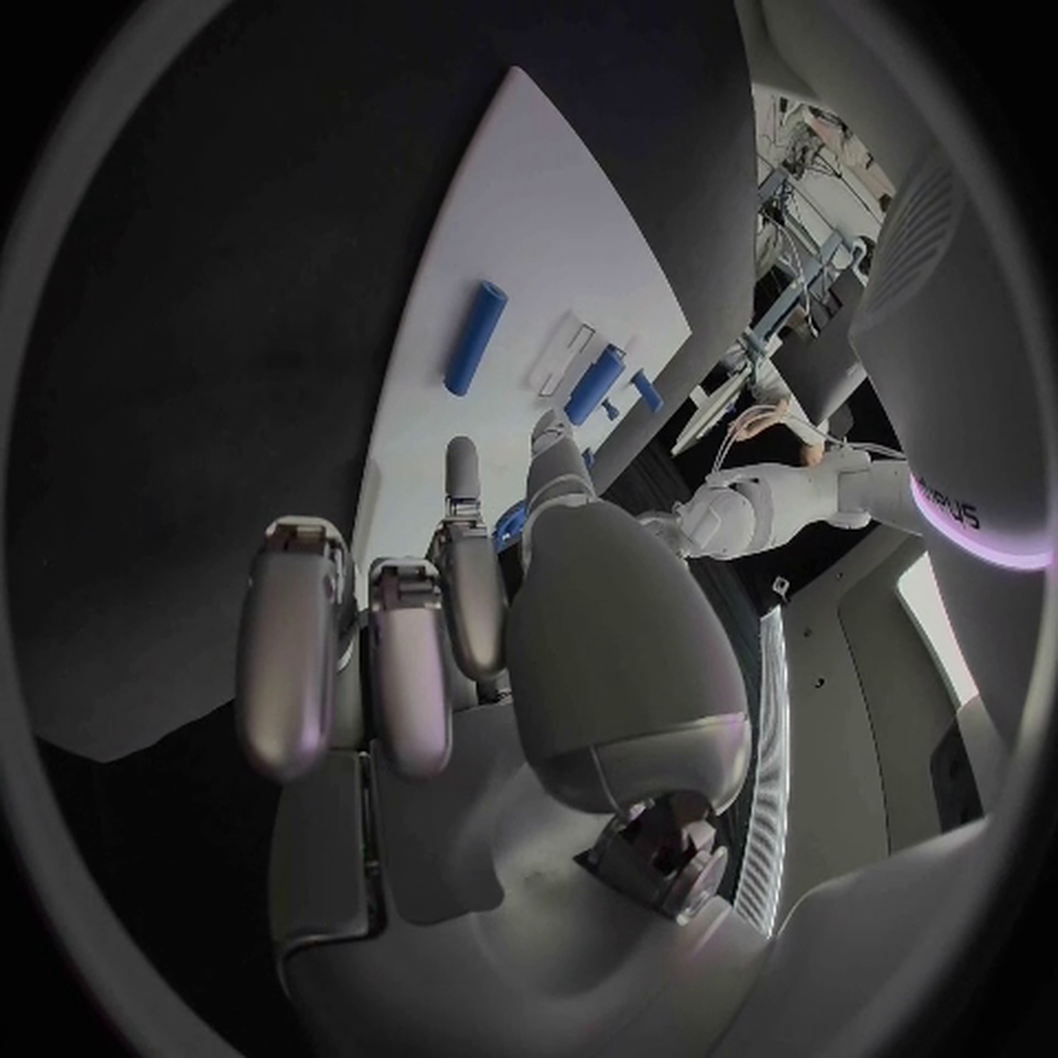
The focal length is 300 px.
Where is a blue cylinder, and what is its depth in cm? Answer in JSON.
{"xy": [490, 303], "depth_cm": 11.8}
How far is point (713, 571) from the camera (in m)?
2.082
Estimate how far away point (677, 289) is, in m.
0.237
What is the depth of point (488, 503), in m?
0.328
